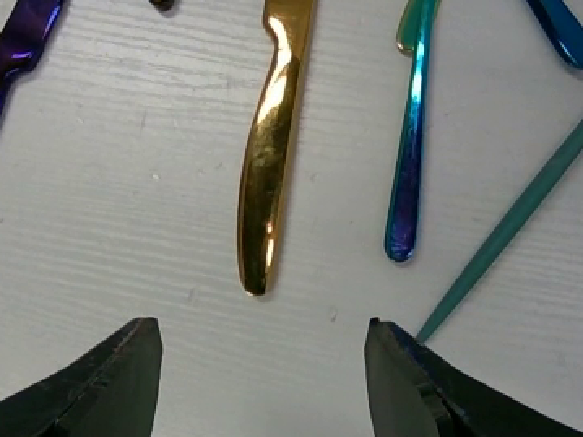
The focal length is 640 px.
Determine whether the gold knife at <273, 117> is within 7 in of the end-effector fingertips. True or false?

true

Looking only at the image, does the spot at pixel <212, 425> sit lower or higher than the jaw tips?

The spot at pixel <212, 425> is lower in the image.

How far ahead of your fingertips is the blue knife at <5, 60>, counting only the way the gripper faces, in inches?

6 in from the fingertips.

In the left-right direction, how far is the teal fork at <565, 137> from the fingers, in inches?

Something like 4 in to the right.

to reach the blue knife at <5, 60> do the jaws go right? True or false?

false

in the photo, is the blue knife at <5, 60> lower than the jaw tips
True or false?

False.

